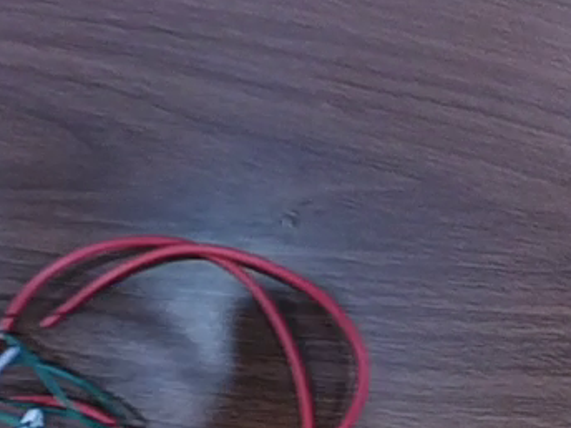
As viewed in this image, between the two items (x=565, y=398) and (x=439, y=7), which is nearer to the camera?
(x=565, y=398)

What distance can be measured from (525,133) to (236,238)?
11.2 centimetres

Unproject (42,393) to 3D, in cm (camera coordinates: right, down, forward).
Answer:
(-7.8, 5.8, 16.3)

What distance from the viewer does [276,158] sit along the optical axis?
186 mm

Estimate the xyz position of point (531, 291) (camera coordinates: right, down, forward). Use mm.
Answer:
(86, 26, 182)

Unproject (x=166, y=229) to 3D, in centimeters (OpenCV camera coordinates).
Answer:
(-3.8, 0.5, 17.8)

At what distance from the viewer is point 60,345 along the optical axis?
0.550ft

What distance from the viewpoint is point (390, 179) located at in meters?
0.187

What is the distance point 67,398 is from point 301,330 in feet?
0.256

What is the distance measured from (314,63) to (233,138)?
4.0cm

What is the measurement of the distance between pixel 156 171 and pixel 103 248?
0.031 metres

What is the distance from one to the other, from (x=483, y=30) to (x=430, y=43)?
0.025 metres

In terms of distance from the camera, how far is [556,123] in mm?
197

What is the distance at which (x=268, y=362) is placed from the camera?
0.561 feet

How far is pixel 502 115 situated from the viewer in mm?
195

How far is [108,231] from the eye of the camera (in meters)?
0.177

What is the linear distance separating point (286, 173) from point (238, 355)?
0.061 m

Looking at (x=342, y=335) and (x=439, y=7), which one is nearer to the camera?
(x=342, y=335)

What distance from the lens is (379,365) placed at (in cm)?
17.3

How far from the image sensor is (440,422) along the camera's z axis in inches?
6.70
